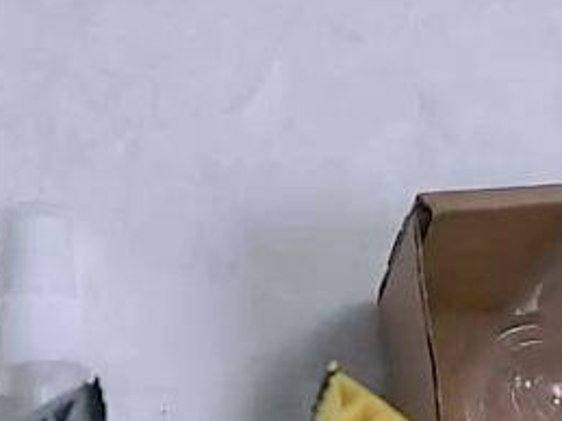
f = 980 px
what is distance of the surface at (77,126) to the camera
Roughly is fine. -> The distance from the camera to the surface at (77,126) is 24cm.
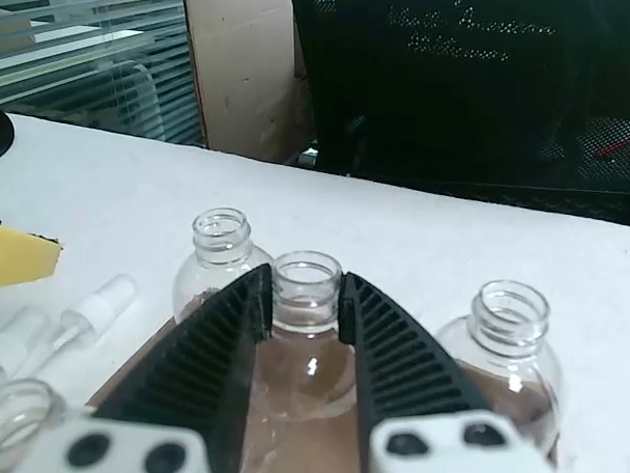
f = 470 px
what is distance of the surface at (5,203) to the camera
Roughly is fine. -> The distance from the camera to the surface at (5,203) is 42cm.
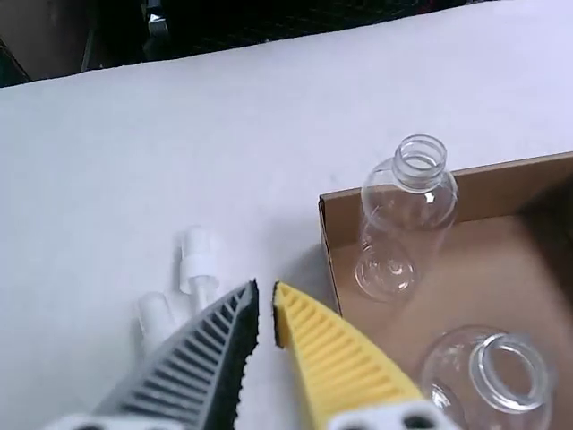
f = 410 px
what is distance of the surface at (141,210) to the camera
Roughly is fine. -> The distance from the camera to the surface at (141,210) is 30cm.
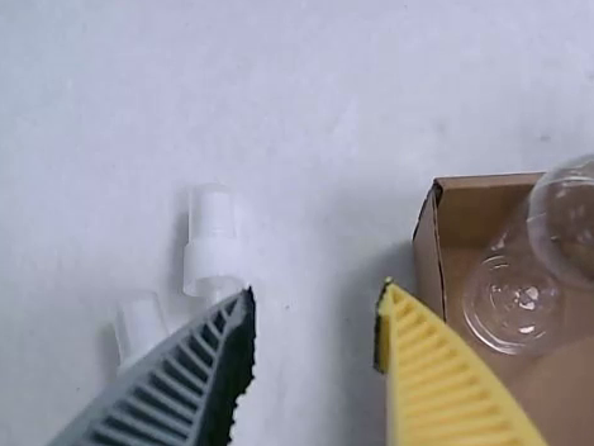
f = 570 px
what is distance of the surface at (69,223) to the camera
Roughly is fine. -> The distance from the camera to the surface at (69,223) is 23cm.
